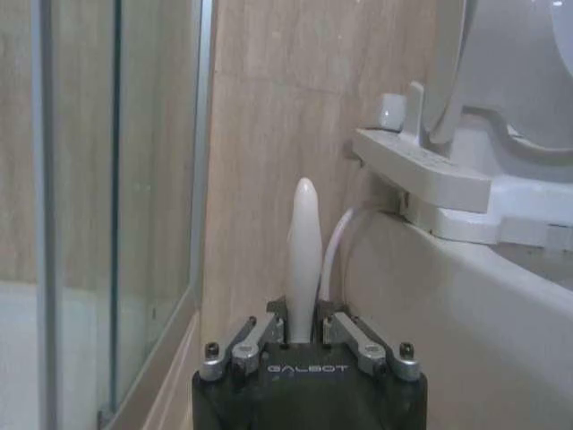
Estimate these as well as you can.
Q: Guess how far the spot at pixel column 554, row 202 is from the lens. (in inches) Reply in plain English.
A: Seen from the camera, the spot at pixel column 554, row 202 lies at a depth of 17.5 inches.
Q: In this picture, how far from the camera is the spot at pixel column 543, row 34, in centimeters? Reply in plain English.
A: The z-distance from the camera to the spot at pixel column 543, row 34 is 38.8 centimeters.
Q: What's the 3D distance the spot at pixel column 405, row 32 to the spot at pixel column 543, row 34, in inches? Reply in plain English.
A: The distance from the spot at pixel column 405, row 32 to the spot at pixel column 543, row 34 is 15.7 inches.
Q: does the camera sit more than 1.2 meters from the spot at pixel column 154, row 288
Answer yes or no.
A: no
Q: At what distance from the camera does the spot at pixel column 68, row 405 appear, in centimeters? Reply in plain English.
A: The spot at pixel column 68, row 405 has a depth from the camera of 33.3 centimeters.
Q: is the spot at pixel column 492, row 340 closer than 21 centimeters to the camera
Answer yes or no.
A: no
